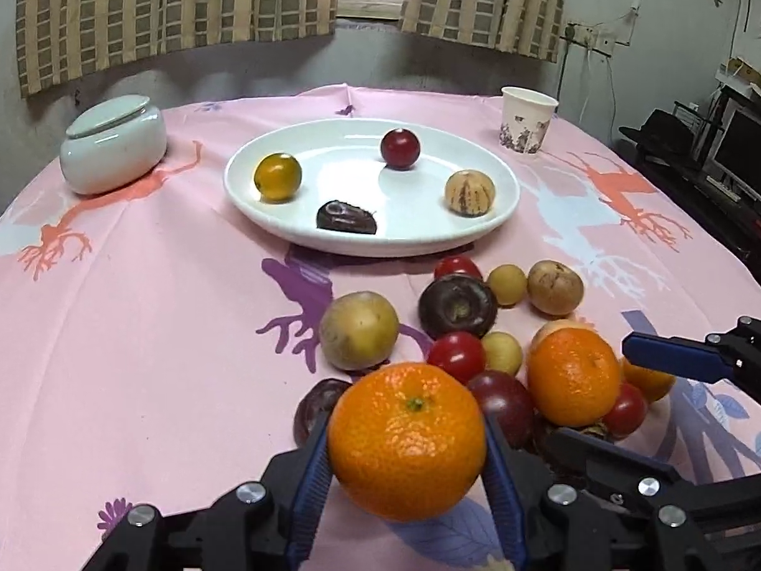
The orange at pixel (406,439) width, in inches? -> About 1.7 in.
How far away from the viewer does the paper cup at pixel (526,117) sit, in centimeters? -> Maybe 39.2 cm.
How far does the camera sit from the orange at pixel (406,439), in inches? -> About 3.5 in from the camera.
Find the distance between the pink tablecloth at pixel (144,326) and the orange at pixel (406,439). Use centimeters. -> I get 19.3 cm.
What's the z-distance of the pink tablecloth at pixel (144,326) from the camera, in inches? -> 7.7 in or so.
